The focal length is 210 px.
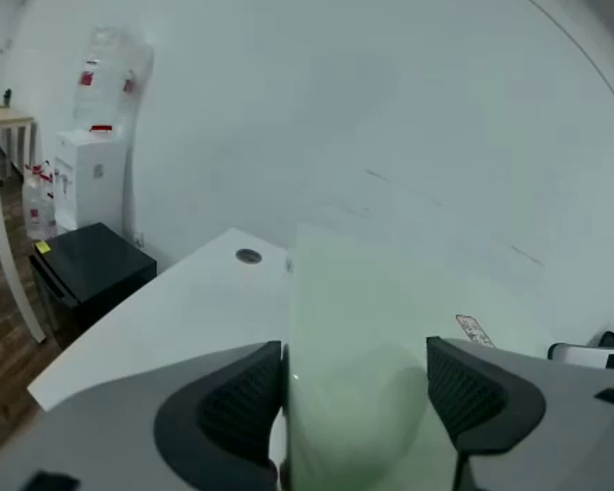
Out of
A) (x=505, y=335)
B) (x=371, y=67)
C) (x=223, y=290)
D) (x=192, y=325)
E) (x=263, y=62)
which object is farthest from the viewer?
(x=263, y=62)

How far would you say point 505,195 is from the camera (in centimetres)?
58.2

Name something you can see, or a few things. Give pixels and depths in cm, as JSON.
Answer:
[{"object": "green folder", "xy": [362, 397], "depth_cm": 7.5}]

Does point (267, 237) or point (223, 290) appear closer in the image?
point (223, 290)

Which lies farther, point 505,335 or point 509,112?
point 509,112

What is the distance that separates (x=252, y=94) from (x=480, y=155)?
2.853ft

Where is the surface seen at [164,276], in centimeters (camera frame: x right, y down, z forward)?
(-29.0, 6.2, 40.5)

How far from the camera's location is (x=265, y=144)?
73.6 cm

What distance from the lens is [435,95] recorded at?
0.535 m

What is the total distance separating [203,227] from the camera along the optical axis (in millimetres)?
920

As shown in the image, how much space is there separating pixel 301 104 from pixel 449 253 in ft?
2.648

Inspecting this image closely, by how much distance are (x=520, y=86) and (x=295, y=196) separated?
99.2cm

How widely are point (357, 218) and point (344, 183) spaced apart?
13.8 centimetres

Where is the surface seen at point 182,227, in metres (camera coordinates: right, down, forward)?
(-0.579, -0.079, 0.949)

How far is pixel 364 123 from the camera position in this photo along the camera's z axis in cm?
63.4

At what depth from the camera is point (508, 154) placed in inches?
20.72

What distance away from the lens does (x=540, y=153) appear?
474 mm

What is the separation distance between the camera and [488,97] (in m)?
0.475
